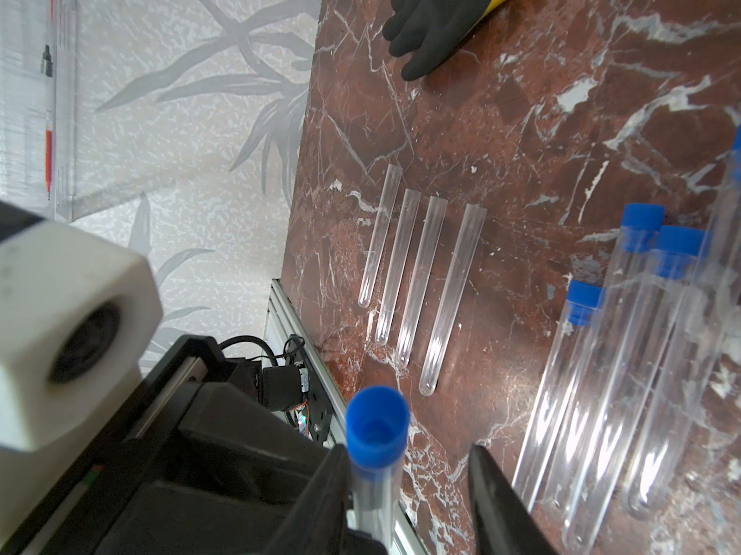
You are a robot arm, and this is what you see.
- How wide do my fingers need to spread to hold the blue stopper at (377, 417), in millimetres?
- Just about 15 millimetres.
